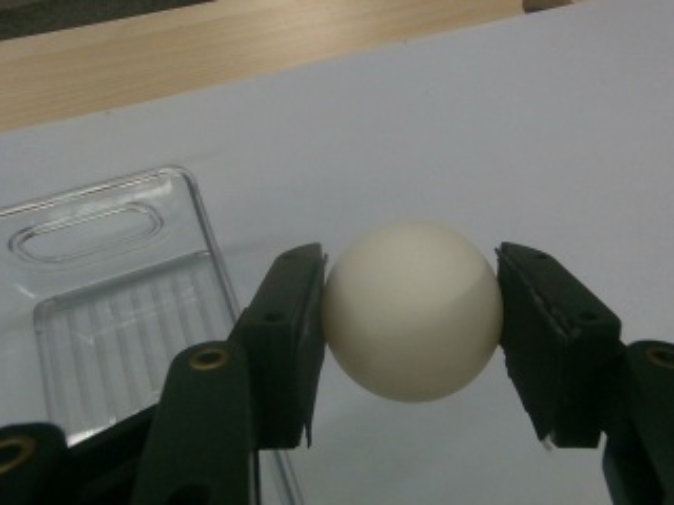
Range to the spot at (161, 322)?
Roughly 23.4 cm.
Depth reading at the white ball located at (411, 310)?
8.4 cm from the camera.
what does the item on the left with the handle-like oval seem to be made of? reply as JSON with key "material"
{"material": "clear plastic"}
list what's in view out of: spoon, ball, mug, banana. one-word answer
Ball
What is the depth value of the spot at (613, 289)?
That's 25.1 cm.
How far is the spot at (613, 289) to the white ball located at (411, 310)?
Around 22.1 cm.
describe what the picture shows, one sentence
A black two-finger gripper holds a plain white ball above a white surface, with a clear ribbed tray to the left and a light wood strip along the top.
